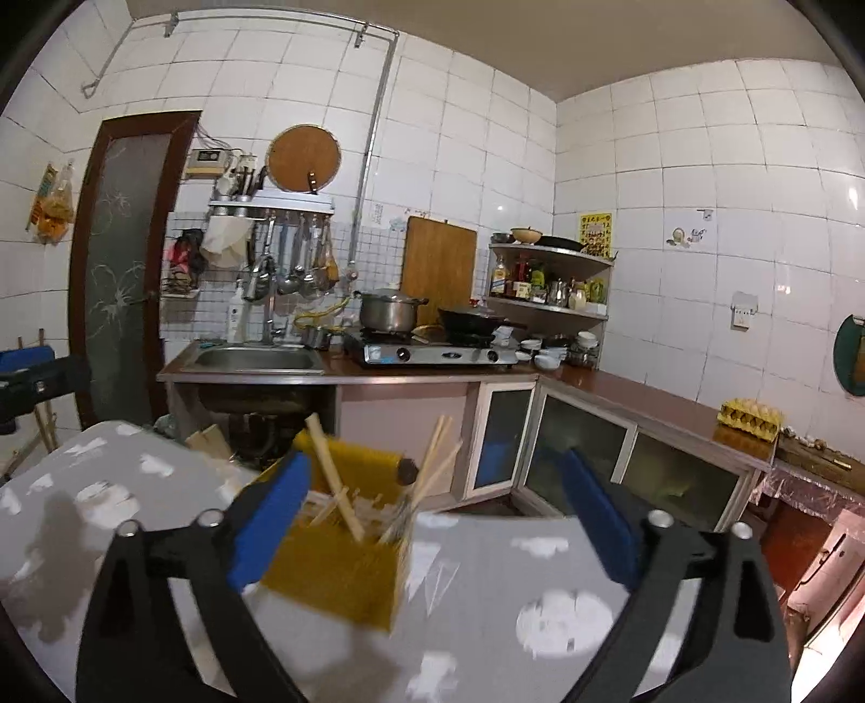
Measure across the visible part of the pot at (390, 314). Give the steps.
Actual span ≈ 17.6 cm
Edge pixels: (391, 289), (391, 332)
Span in pixels = 332 - 289 = 43 px
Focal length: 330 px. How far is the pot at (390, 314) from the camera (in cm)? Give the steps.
Depth = focal length · actual span / span in pixels = 330 · 17.6 / 43 = 135.1 cm
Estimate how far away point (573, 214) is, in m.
1.961
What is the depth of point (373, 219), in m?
1.571
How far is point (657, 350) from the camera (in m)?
1.484
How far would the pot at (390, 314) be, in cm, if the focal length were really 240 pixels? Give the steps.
Depth = focal length · actual span / span in pixels = 240 · 17.6 / 43 = 98.2 cm
